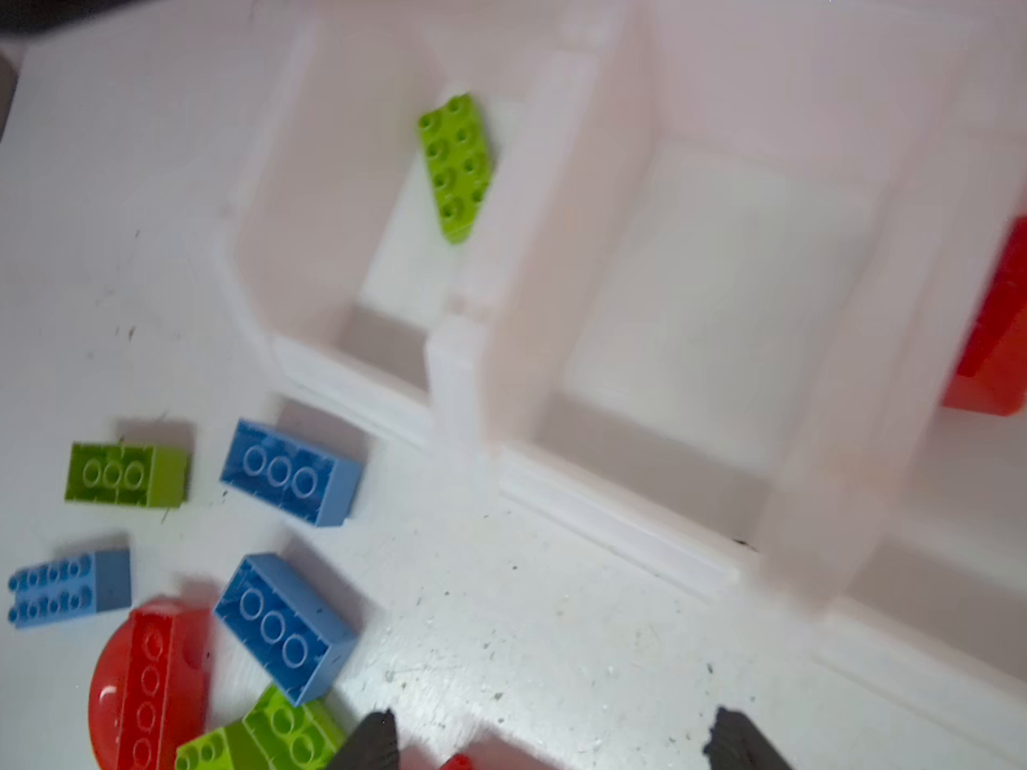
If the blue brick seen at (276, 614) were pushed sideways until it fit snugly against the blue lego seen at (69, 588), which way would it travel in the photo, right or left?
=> left
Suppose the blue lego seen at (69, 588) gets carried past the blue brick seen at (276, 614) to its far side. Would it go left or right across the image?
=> right
